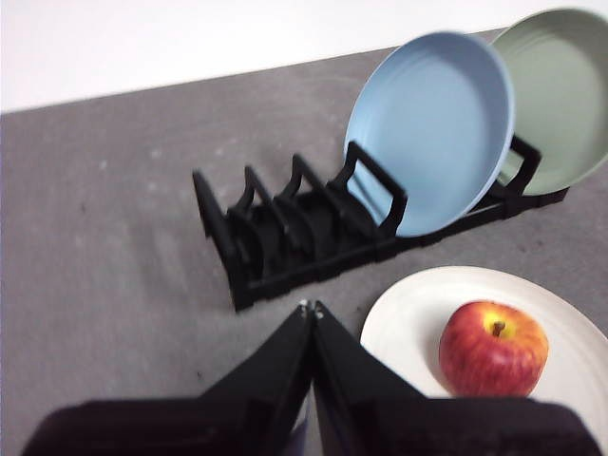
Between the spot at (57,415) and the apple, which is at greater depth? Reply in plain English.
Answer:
It's the apple.
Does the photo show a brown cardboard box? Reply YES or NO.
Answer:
NO
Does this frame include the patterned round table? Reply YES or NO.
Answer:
NO
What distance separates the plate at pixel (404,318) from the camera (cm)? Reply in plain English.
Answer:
37.0 cm.
